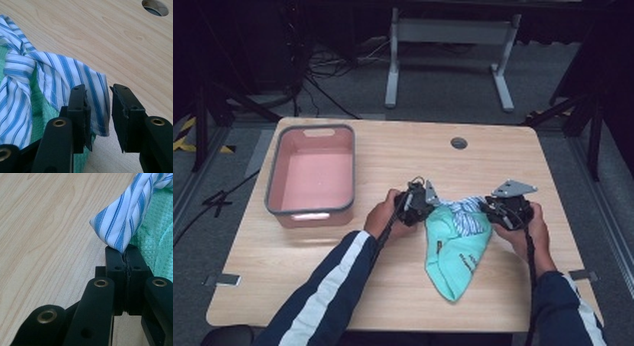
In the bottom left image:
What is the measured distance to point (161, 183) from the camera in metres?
0.102

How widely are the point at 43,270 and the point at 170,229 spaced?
99 mm

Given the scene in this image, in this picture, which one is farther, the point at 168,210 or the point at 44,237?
the point at 44,237

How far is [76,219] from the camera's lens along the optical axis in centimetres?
14.6

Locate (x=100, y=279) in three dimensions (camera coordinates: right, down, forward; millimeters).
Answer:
(6, 9, 74)

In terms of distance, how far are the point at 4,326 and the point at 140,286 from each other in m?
0.109

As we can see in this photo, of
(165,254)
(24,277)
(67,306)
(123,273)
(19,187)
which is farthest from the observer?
(19,187)

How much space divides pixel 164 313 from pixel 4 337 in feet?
0.391

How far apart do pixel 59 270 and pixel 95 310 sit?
0.080 metres

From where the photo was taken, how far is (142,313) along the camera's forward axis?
0.249 feet

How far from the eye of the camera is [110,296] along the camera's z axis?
0.063 metres

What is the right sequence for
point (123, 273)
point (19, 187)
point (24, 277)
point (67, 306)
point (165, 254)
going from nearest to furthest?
point (123, 273)
point (165, 254)
point (67, 306)
point (24, 277)
point (19, 187)

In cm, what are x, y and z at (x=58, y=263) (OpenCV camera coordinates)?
(-2.2, 0.3, 13.5)

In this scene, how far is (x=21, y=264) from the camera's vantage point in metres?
0.147

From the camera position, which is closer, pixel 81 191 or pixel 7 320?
pixel 7 320

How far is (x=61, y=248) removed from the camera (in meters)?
0.140

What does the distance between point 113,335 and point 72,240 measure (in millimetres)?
79

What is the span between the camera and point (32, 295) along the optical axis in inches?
5.21

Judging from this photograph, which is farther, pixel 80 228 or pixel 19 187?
pixel 19 187

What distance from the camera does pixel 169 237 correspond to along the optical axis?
0.098m

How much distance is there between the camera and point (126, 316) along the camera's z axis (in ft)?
0.339

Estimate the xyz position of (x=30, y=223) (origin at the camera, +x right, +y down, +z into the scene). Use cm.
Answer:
(-5.2, -3.3, 16.1)

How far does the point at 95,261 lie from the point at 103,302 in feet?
0.218
